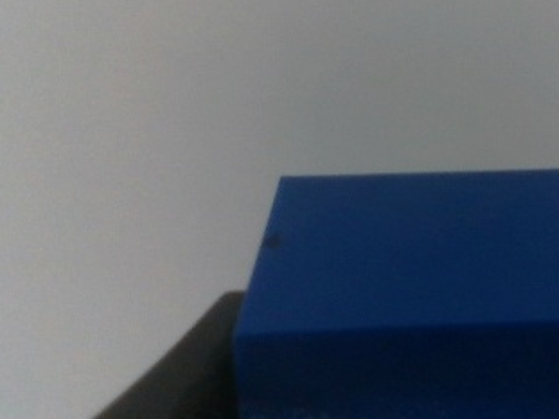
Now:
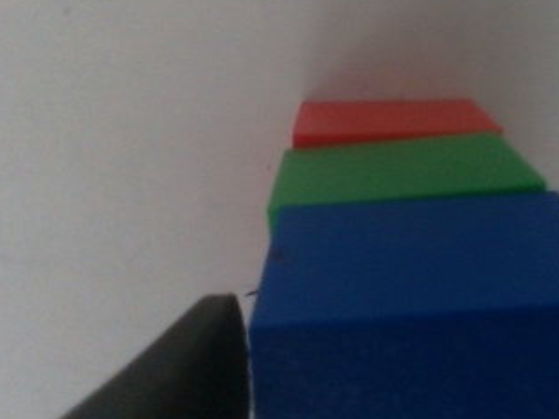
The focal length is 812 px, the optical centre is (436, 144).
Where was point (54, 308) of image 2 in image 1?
hidden
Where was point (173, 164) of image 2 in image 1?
out of view
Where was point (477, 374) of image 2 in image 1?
moved
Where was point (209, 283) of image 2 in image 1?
out of view
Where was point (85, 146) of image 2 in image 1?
hidden
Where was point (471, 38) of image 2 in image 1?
out of view
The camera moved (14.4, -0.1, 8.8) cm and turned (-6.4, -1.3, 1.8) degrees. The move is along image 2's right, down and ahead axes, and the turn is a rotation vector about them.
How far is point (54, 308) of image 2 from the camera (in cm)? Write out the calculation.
Same point in image 1: hidden, so can't triangulate
Depth ≈ 23.5 cm
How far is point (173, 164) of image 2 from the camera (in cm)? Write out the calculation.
Same point in image 1: out of view, so can't triangulate
Depth ≈ 23.1 cm
